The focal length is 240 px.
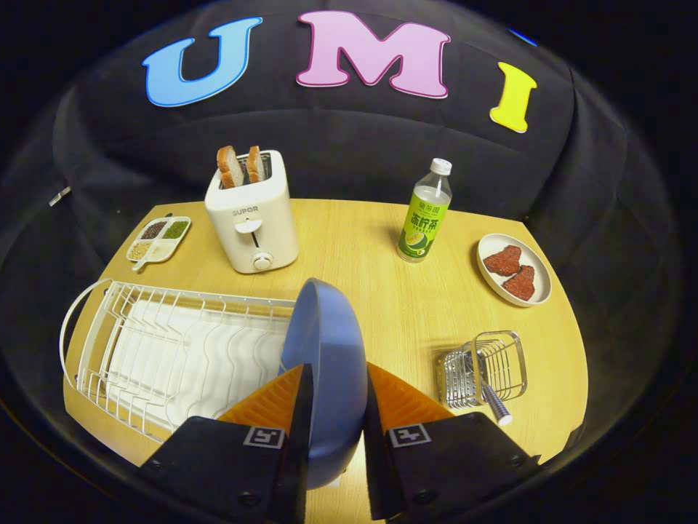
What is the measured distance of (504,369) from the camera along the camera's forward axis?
27.3 cm

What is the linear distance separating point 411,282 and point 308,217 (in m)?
0.266

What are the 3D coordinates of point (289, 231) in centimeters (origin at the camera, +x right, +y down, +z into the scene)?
(-9.0, -5.3, 34.8)

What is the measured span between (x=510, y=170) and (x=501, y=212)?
193 mm

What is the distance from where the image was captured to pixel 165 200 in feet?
1.719

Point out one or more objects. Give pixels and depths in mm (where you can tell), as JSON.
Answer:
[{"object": "green-labelled bottle", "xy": [425, 211], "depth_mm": 334}, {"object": "white toaster", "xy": [251, 218], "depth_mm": 295}, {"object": "oval dish", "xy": [515, 269], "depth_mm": 405}, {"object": "white wire dish rack", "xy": [171, 349]}, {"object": "blue plate", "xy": [325, 342]}, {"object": "wooden table", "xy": [374, 241], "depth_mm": 456}]

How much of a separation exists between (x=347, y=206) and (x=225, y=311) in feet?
1.213

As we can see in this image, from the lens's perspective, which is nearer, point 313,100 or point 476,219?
point 313,100

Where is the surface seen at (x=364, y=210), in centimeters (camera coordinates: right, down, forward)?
(3.6, -13.3, 52.8)

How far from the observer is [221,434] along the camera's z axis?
0.051 m

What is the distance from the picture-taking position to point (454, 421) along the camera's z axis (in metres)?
0.062

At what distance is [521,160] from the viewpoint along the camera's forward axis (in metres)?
0.539

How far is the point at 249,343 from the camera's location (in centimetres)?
28.8

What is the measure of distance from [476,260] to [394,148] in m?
0.348

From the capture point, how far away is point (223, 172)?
0.289 m

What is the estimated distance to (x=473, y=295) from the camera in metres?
0.376

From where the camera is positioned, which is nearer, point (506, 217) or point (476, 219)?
point (476, 219)

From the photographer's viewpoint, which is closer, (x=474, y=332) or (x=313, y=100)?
(x=474, y=332)
